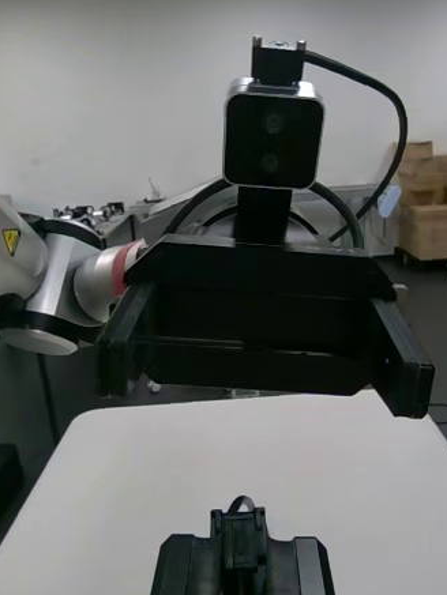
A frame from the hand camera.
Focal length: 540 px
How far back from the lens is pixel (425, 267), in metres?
Approx. 4.936 metres
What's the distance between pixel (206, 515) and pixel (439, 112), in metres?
Approx. 4.945 metres
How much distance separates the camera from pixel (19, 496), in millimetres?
Approx. 2086 millimetres
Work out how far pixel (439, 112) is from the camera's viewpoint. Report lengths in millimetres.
Approx. 4826 millimetres
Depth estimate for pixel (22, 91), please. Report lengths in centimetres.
Approx. 479.8 centimetres
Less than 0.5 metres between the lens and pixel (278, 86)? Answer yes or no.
Yes
